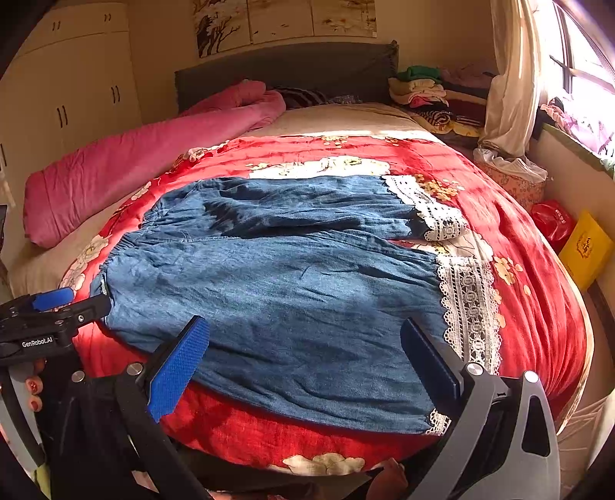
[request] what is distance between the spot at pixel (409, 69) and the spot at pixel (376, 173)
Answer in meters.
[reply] They're about 1.601 meters apart.
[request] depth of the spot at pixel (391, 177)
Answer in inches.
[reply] It's about 16.0 inches away.
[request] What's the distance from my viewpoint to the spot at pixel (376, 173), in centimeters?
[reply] Its depth is about 44.9 centimeters.
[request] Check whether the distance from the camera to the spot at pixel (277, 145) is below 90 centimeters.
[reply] Yes
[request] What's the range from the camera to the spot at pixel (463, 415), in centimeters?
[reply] It's roughly 4.4 centimeters from the lens.
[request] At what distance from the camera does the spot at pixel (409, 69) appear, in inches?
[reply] The spot at pixel (409, 69) sits about 49.2 inches away.
